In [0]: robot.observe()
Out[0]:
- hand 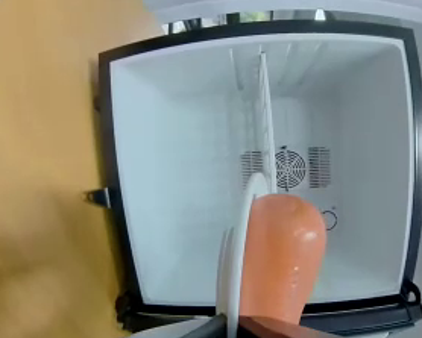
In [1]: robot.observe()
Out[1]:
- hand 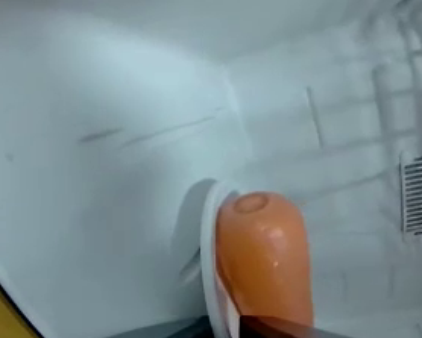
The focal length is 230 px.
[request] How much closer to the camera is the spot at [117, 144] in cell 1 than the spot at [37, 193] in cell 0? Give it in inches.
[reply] 5.4
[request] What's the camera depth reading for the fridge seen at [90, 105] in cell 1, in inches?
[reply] 3.1
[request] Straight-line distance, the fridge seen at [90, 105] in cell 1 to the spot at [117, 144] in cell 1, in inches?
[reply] 0.7
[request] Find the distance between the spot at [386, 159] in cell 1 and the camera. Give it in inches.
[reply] 7.1
